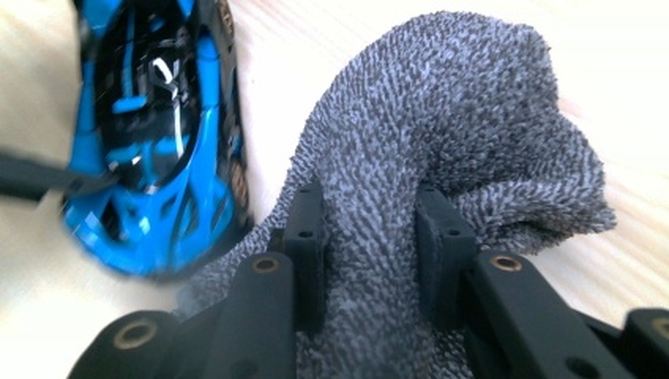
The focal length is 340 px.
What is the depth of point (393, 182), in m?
0.084
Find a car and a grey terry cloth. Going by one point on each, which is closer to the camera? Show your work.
Car: at (158, 131), depth ≈ 13.3 cm
Grey terry cloth: at (436, 114), depth ≈ 8.5 cm
Depths: 8.5 < 13.3
Closer to the camera: grey terry cloth
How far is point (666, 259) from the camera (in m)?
0.127
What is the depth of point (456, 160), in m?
0.089
